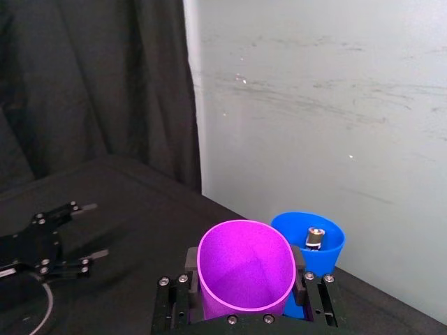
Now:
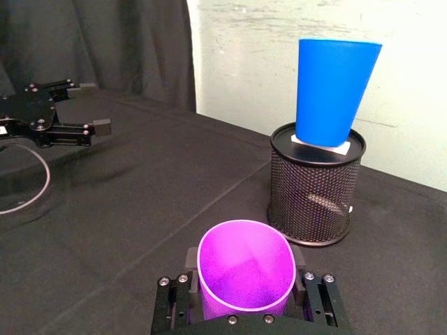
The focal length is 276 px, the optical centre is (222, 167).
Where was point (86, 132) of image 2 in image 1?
[85, 269]
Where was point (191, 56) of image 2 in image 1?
[195, 117]
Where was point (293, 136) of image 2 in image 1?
hidden
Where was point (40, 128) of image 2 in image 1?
[44, 269]
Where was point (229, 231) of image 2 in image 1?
moved
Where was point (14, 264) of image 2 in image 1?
out of view
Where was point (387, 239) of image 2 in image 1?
out of view
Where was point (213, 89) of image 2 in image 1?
[217, 146]
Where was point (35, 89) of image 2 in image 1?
[42, 221]
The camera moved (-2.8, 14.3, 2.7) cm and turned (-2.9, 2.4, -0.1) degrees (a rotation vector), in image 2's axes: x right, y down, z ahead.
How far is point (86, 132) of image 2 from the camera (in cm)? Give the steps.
In image 1: (85, 269)
Lens distortion: small
Without the rotation = (85, 269) rotated by (2.9, -2.4, 0.1) degrees = (73, 255)
Shift in y = 255 − 132 = 123 px
Pixels from centre = 255 − 167 = 88 px
Depth = (focal length × move down − pixels from centre × move ahead) / shift = (276 × 14.3 − 88 × 2.7) / 123 = (3946.8 − 237.6) / 123 = 3709.2 / 123 = 30.2 cm
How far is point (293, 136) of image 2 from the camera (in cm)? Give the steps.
In image 1: hidden, so can't triangulate
Depth ≈ 25.9 cm
